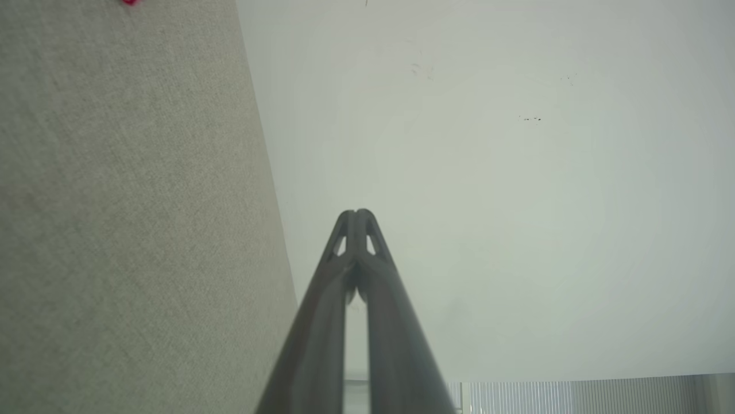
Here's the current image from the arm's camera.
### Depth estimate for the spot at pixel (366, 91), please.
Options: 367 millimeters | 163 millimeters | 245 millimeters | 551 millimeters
551 millimeters

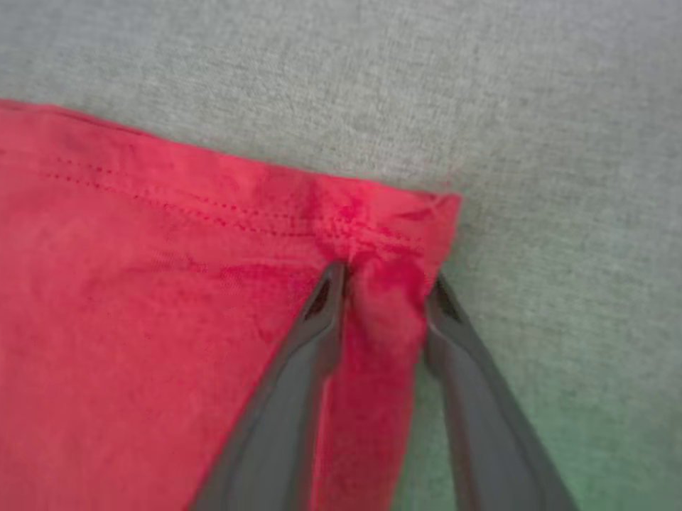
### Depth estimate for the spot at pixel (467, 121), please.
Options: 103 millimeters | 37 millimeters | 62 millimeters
103 millimeters

